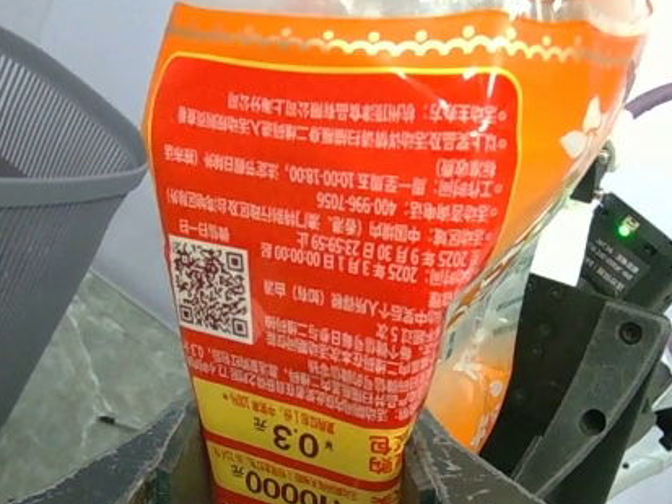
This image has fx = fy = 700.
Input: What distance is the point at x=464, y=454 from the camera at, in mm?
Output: 99mm
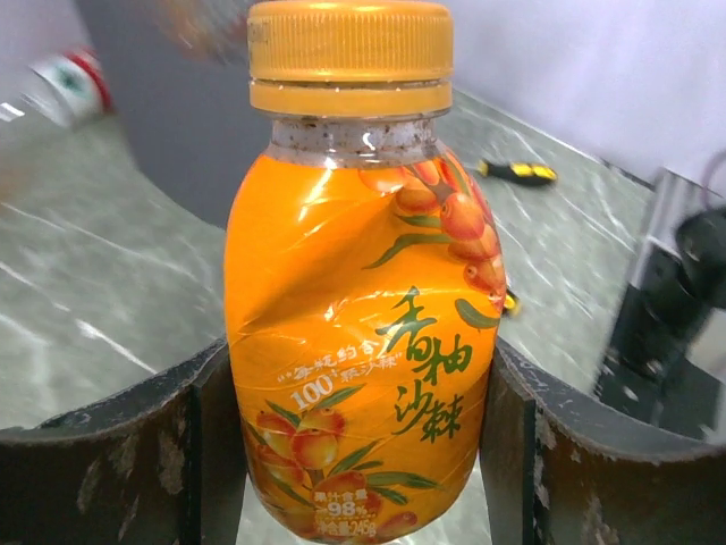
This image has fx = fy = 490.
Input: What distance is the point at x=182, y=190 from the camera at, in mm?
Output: 511mm
